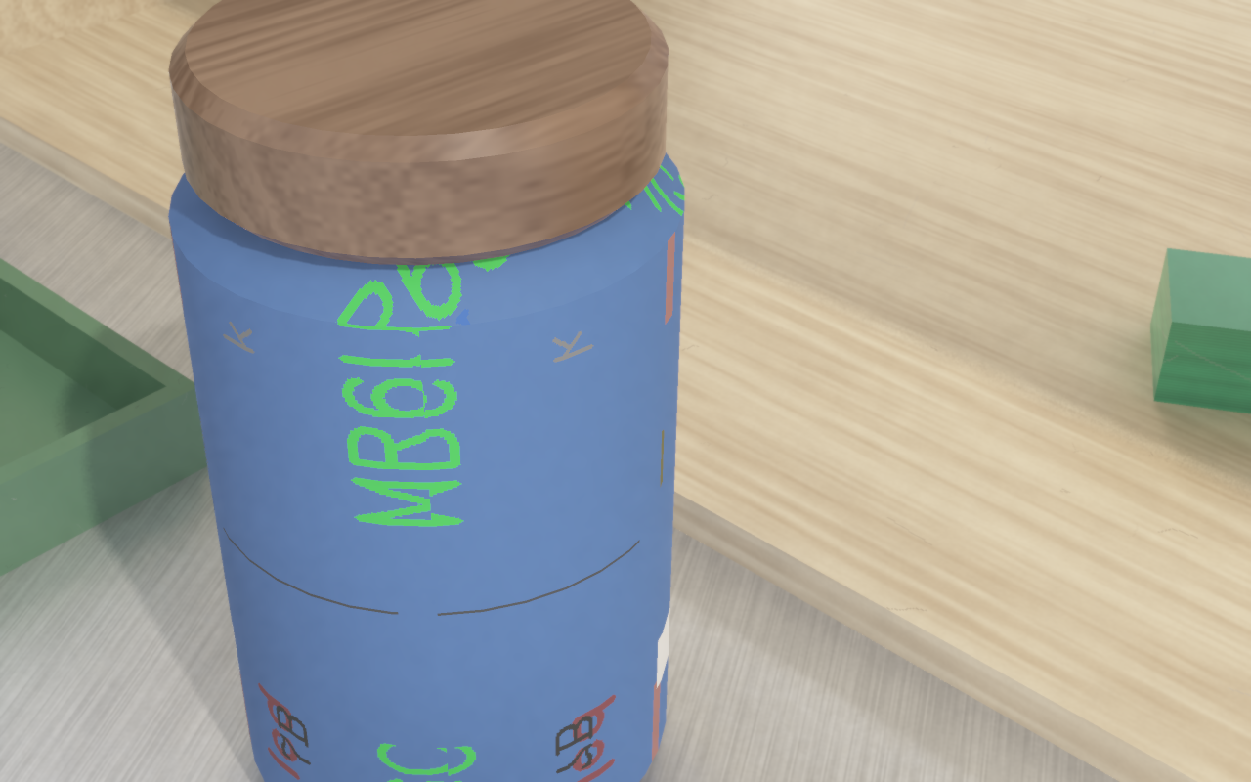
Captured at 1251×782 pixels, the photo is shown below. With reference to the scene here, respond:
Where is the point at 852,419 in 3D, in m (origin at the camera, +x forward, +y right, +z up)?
(0.311, 0.041, -0.005)

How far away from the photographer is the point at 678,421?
0.310 m

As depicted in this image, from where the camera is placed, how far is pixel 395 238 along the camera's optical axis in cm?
17.7

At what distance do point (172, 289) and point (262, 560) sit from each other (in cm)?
16.6

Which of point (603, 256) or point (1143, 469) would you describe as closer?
point (603, 256)

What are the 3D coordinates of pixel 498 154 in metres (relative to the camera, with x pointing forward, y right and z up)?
(0.173, -0.013, 0.024)

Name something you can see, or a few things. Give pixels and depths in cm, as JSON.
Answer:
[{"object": "jar", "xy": [436, 378], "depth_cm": 18.4}]

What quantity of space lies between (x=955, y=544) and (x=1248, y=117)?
0.192m

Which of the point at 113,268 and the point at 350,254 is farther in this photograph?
the point at 113,268

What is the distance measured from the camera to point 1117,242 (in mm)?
366

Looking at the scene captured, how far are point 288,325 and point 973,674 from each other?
0.129 m

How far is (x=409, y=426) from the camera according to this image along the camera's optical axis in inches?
7.36

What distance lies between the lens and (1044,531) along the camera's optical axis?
11.22 inches

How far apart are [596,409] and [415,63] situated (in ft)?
0.142

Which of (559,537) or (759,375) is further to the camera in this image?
(759,375)

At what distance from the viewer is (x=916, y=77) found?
435mm

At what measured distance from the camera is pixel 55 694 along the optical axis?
0.858ft

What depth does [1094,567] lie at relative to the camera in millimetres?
277
